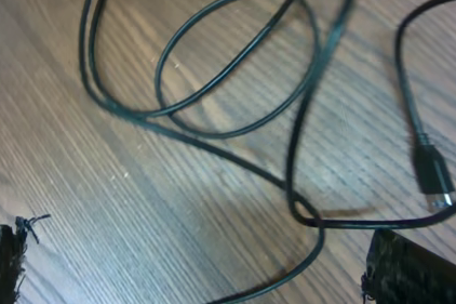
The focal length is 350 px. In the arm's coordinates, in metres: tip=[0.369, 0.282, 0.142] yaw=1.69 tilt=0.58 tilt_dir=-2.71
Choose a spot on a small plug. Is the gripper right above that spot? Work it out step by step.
Small plug: pixel (433, 177)
Spot straight below the gripper: (243, 194)
Error right in the picture ≈ 0.115 m
Error up in the picture ≈ 0.012 m
Picture right, in the arm's axes = (cos(yaw), sin(yaw)) = (cos(1.69), sin(1.69)) = (-0.119, 0.993)
Picture up, in the arm's axes = (-sin(yaw), cos(yaw)) = (-0.993, -0.119)
Move = error right * picture right + error up * picture up = 0.115 * (-0.119, 0.993) + 0.012 * (-0.993, -0.119) = (-0.026, 0.113) m
Goal = tip + move = (0.369, 0.282) + (-0.026, 0.113) = (0.343, 0.395) m
Distance to move = sqrt((-0.026)^2 + 0.113^2) = 0.116 m
Lined up (within 0.02 m)? 0.116 >= 0.02, so no
